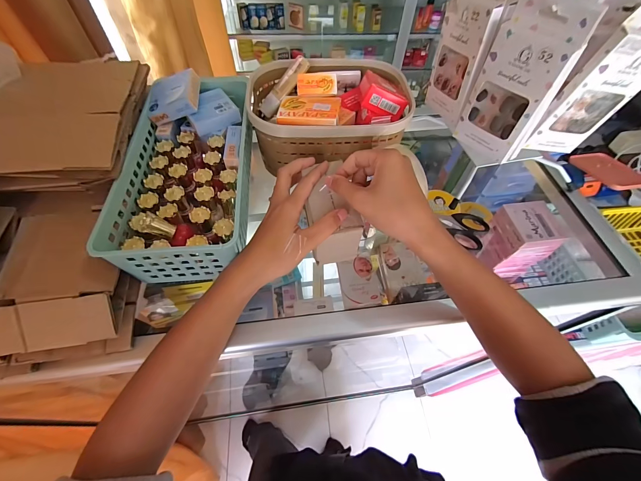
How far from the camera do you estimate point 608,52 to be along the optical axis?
25.2cm

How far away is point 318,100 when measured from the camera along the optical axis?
36.2cm

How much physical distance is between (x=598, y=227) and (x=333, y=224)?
0.38m

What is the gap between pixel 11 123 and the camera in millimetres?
356

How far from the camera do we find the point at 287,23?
146.8 cm

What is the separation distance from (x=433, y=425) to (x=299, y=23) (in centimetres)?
192.5

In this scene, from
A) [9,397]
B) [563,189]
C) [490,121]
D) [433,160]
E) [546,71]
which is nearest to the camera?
[546,71]

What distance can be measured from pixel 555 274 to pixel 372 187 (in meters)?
0.56

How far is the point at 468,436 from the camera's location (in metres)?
1.03

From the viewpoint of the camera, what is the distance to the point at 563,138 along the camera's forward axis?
32.4cm

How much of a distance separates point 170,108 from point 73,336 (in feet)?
0.93

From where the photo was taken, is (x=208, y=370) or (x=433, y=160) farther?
(x=433, y=160)

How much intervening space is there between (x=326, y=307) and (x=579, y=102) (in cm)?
43.0

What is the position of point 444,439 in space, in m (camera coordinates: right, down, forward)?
(0.460, 0.739, 1.075)

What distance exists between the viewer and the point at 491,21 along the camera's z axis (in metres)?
0.28

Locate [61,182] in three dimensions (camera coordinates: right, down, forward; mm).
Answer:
(-267, -60, 299)

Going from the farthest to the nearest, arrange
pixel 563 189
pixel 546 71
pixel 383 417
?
pixel 383 417 → pixel 563 189 → pixel 546 71

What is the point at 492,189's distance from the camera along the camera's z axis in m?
0.66

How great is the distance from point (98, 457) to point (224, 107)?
1.290 feet

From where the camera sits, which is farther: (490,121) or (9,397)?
(9,397)

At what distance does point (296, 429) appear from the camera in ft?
3.74

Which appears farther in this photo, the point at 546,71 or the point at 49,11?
the point at 49,11

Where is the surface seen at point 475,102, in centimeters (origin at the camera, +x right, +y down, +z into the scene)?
(17.3, -15.4, 32.4)
